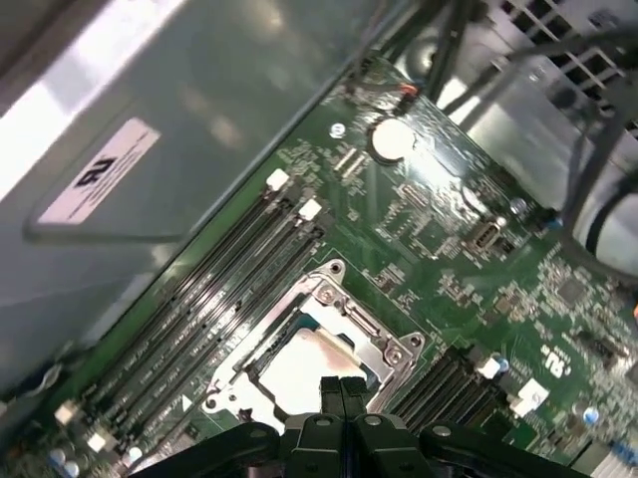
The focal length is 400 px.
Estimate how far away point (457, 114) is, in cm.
21.7
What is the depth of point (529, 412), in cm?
20.5
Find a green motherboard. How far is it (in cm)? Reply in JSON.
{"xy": [442, 248], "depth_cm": 20.3}
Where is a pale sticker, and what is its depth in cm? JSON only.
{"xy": [136, 136], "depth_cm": 8.9}
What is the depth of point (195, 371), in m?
0.199
